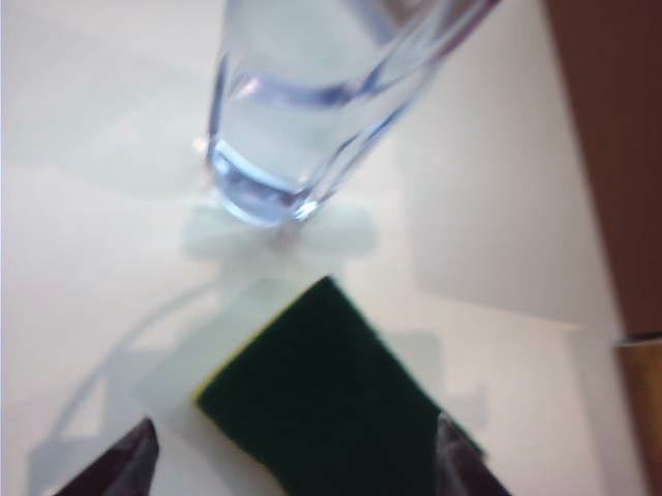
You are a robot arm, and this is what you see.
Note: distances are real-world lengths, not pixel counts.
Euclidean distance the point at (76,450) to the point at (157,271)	7.3 centimetres
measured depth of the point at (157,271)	19.9 centimetres
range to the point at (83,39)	21.0 centimetres
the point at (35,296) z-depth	18.3 centimetres
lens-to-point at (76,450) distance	17.6 centimetres
